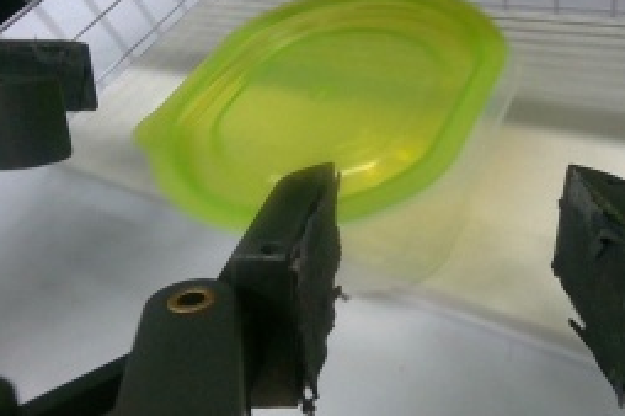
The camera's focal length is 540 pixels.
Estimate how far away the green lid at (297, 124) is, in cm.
15.6
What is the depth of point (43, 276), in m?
0.245
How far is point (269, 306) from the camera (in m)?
0.073
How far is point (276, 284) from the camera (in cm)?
7.2
